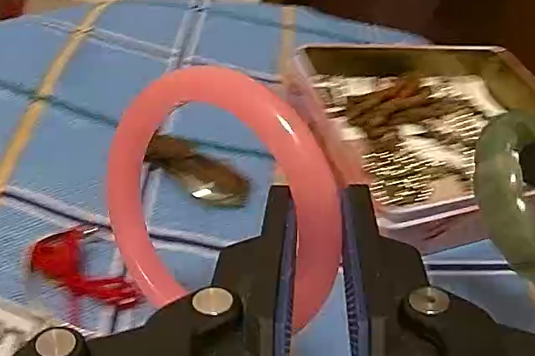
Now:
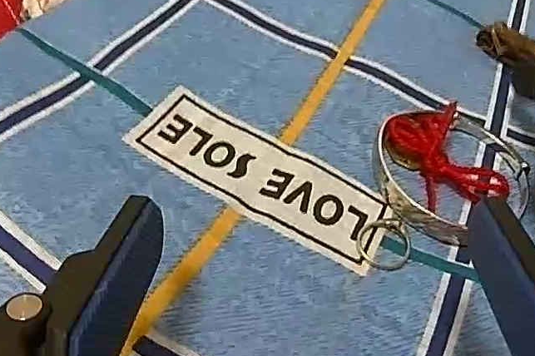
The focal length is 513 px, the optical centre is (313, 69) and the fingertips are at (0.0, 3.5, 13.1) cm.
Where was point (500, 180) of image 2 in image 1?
[130, 287]
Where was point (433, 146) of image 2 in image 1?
[68, 266]
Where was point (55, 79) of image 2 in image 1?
out of view
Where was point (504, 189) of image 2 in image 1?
[134, 293]
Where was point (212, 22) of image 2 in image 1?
out of view
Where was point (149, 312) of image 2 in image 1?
out of view
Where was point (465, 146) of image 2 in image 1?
[102, 258]
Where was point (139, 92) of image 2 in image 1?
out of view
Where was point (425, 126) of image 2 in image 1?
[62, 248]
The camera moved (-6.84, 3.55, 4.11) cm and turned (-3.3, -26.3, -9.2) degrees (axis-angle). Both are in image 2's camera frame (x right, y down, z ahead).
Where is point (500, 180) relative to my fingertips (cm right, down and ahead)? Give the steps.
In image 1: (130, 287)
Lens distortion: too large to triangulate
Estimated depth ~ 19.0 cm
Right of the camera ~ 7.4 cm
Down from the camera ~ 4.4 cm
From the fingertips = (right, down, depth) - fingertips = (7.4, 4.4, 19.0) - (0.0, 3.5, 13.1) = (7.4, 0.9, 5.9) cm
Would the fingertips close on that exact spot? no
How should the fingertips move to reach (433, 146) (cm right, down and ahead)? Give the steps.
In image 1: (68, 266)
Lens distortion: too large to triangulate
Estimated depth ~ 19.8 cm
Right of the camera = (x - centre x) * depth / focal length = (433 - 313) * 19.8 / 513 = 4.6 cm
Down from the camera = (y - centre y) * depth / focal length = (146 - 69) * 19.8 / 513 = 3.0 cm
From the fingertips = (right, down, depth) - fingertips = (4.6, 3.0, 19.8) - (0.0, 3.5, 13.1) = (4.6, -0.5, 6.7) cm
Would the fingertips close on that exact spot? no
